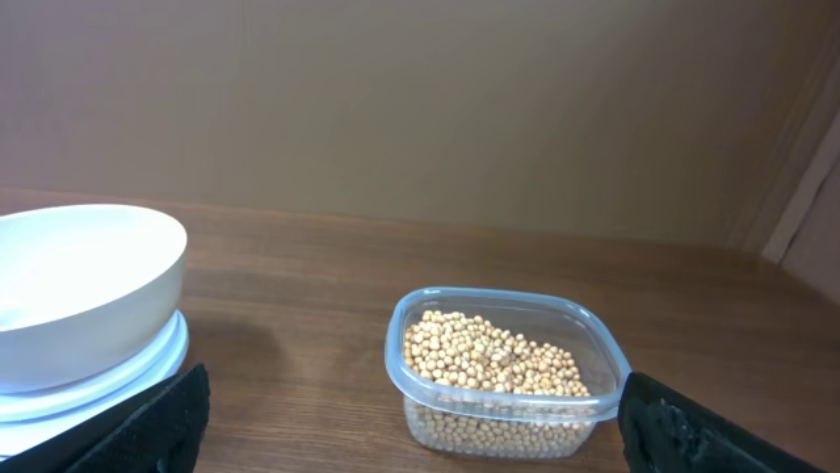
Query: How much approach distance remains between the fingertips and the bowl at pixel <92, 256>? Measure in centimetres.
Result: 24.0 cm.
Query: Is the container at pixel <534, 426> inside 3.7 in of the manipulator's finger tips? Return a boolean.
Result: False
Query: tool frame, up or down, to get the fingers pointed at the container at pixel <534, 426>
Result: Down.
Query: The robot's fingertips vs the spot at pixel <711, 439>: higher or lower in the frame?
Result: Higher.
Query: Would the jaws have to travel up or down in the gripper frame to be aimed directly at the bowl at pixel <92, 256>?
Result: Down.
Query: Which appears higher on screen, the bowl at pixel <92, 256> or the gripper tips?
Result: The bowl at pixel <92, 256>.
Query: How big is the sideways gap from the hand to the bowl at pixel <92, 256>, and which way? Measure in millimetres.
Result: Left 273 mm.
